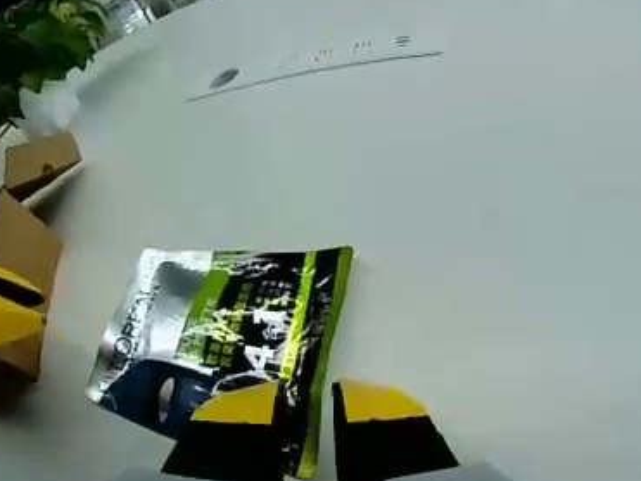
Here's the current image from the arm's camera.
- the surface at (323, 191) z-depth: 0.235 m.
- depth at the surface at (114, 224): 0.295 m.
- distance from camera to the surface at (557, 303): 0.148 m.
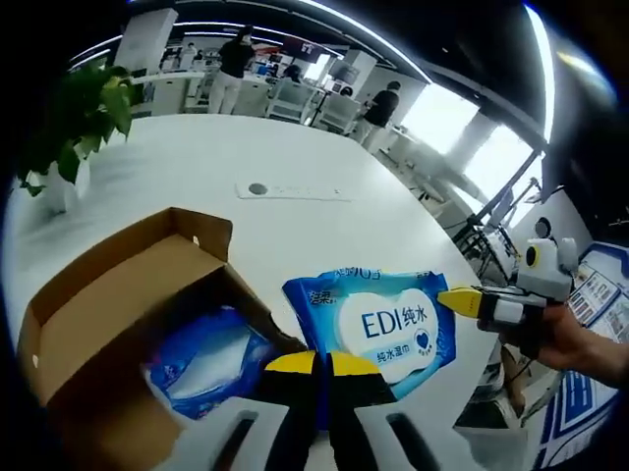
- the surface at (175, 247) z-depth: 0.201 m.
- depth at the surface at (319, 155): 0.662 m.
- distance from camera to the surface at (287, 86): 1.759 m.
